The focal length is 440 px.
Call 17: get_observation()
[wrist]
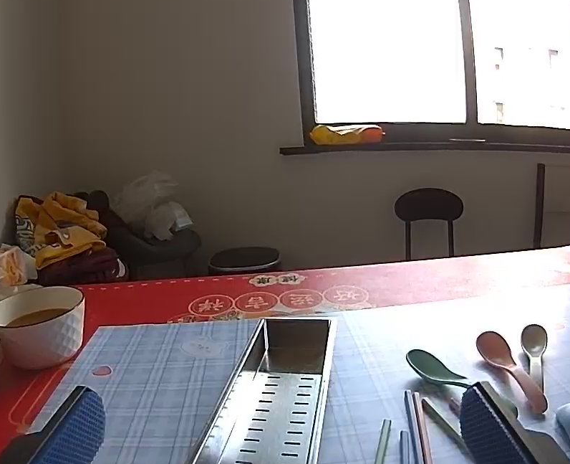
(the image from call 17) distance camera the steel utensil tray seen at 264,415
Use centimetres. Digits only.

41.0

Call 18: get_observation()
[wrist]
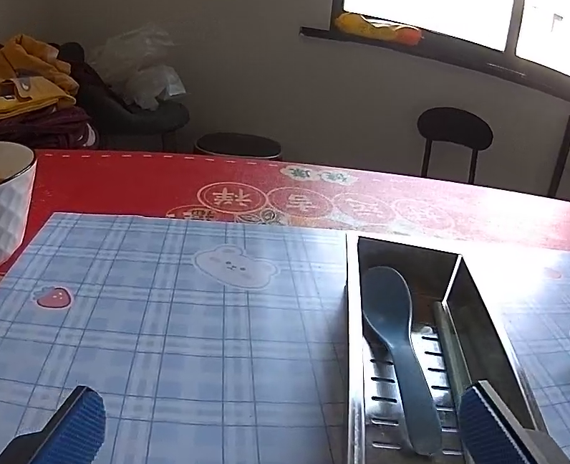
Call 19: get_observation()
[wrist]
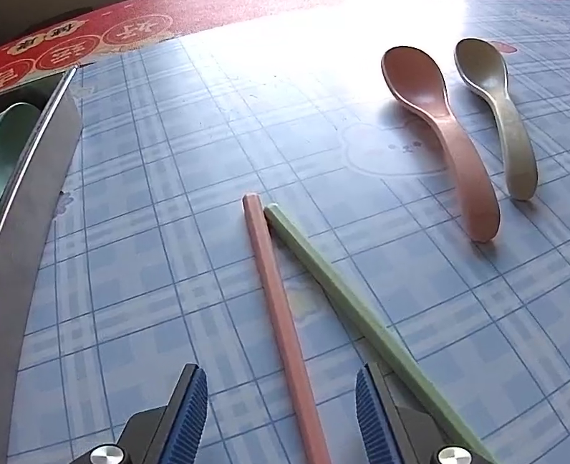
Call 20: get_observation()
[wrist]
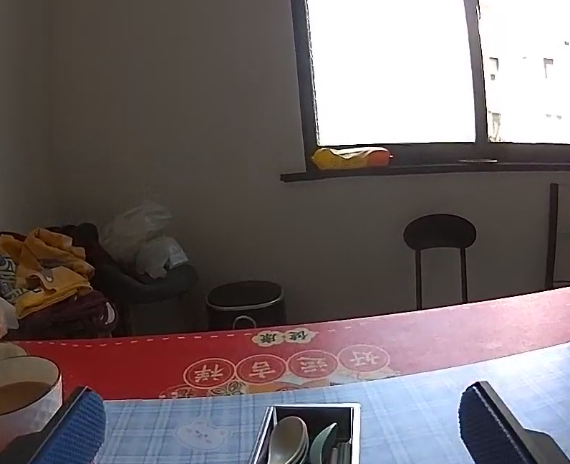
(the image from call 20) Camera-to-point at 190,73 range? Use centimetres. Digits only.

133.5

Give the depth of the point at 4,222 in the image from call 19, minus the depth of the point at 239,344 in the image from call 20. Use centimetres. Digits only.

-53.0

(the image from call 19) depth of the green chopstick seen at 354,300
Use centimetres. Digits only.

15.0

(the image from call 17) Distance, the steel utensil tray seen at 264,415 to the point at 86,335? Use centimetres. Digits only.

34.1

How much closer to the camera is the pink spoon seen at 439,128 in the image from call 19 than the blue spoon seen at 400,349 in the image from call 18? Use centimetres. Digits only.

5.5

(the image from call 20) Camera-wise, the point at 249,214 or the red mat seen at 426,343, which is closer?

red mat seen at 426,343

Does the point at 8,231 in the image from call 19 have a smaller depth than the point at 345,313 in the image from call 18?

Yes

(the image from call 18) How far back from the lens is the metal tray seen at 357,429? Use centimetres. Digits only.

15.7

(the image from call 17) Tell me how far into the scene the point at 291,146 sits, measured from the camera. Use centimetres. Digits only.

150.2

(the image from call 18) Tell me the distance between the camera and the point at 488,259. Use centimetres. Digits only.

40.8

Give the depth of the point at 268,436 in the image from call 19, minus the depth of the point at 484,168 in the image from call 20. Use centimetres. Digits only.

-132.6

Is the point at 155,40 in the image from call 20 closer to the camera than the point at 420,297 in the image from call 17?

No

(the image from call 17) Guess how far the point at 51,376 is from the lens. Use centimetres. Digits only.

48.5

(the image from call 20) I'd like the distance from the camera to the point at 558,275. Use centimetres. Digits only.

153.6

